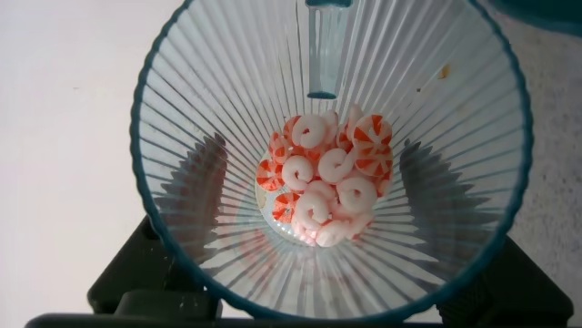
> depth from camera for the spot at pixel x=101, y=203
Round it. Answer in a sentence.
From the viewpoint of this photo, the spot at pixel x=101, y=203 is 40 cm away.
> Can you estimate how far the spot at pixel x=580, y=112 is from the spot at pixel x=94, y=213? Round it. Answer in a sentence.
In the real scene, the spot at pixel x=94, y=213 and the spot at pixel x=580, y=112 are separated by 54 cm, point to point.
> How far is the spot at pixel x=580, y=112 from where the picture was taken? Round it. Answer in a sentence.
The z-distance from the camera to the spot at pixel x=580, y=112 is 22 cm.
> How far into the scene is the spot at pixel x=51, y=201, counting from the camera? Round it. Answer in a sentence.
From where the picture was taken, the spot at pixel x=51, y=201 is about 42 cm away.
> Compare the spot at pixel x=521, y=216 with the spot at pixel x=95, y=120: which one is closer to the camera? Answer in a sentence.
Of the spot at pixel x=521, y=216 and the spot at pixel x=95, y=120, nearest the camera position is the spot at pixel x=521, y=216.
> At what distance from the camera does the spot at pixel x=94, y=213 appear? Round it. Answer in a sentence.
The distance from the camera to the spot at pixel x=94, y=213 is 41 cm.
